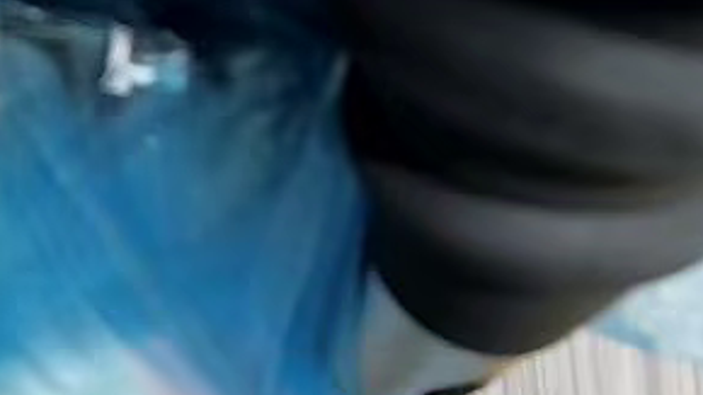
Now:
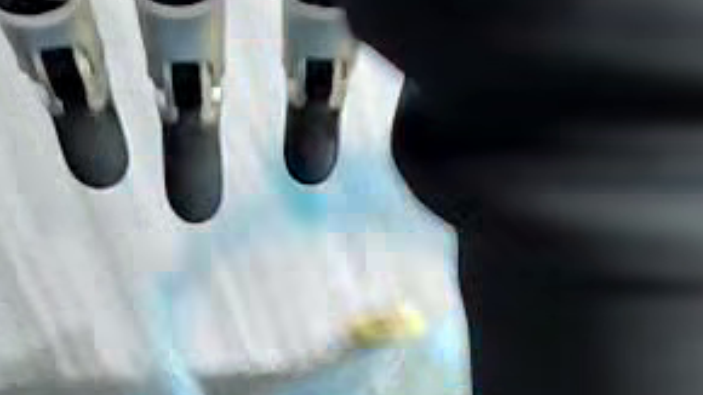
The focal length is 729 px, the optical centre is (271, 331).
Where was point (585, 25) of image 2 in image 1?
on the gripper
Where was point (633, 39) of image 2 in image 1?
on the gripper
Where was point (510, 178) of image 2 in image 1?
on the gripper
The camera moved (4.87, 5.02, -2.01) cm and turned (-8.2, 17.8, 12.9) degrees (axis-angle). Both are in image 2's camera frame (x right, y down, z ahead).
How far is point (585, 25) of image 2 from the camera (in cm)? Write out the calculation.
Match in image 1: it moves with the camera, so can't triangulate
Depth ≈ 4.6 cm
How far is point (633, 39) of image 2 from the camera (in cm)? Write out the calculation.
Match in image 1: it moves with the camera, so can't triangulate
Depth ≈ 4.5 cm
